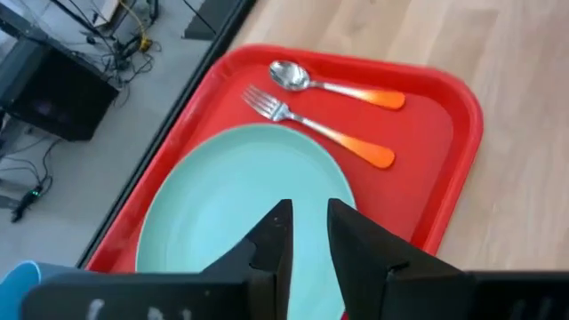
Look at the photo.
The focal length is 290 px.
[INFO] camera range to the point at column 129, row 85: 2.26m
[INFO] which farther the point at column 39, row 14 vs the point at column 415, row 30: the point at column 39, row 14
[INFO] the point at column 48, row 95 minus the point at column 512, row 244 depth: 1.69m
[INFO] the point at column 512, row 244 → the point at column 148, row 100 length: 2.26m
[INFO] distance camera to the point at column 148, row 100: 2.07m
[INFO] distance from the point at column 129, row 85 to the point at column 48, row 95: 0.52m
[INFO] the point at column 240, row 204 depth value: 0.33m
